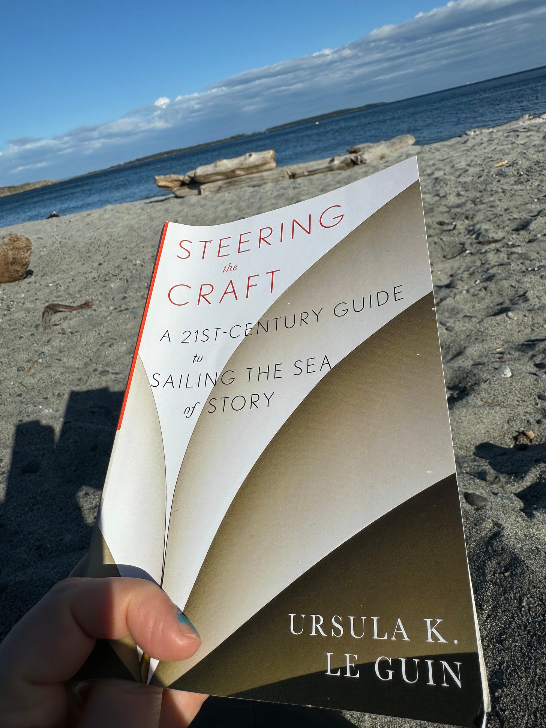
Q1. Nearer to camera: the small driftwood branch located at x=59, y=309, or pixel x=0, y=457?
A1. Pixel x=0, y=457.

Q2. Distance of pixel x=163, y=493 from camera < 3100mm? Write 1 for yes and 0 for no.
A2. 1

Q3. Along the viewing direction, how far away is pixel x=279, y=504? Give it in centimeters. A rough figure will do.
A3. 153cm.

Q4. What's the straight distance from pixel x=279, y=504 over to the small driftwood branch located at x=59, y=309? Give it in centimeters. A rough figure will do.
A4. 236cm.

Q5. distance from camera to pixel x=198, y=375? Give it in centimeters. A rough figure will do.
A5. 165cm.

